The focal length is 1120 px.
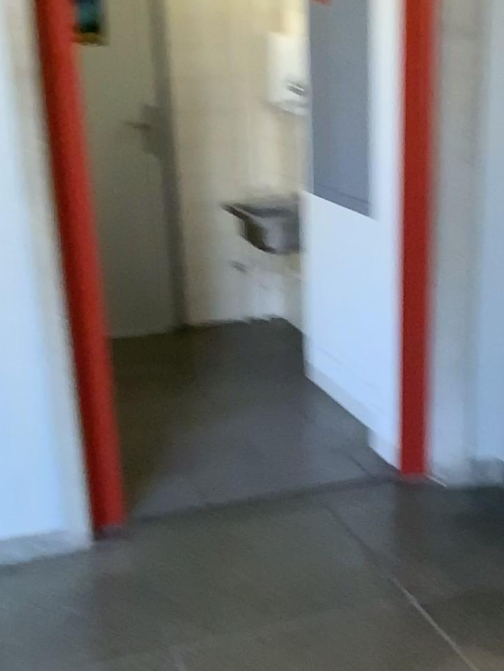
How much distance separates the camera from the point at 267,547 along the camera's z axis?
3314mm

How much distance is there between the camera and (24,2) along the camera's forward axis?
313 cm

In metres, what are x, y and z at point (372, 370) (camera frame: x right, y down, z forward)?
(0.42, 0.12, 3.92)

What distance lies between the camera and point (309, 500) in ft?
11.9

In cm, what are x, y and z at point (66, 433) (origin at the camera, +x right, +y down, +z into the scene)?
(-56, 30, 341)

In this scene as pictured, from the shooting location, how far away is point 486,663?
2643 millimetres

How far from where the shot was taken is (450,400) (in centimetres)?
375

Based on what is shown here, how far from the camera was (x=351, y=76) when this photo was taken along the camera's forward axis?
4.00 metres

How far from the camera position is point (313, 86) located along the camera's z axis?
14.1 feet

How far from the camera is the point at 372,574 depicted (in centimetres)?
313

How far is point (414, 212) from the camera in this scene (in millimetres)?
3552

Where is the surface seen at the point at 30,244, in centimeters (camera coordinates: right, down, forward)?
(-62, -25, 325)
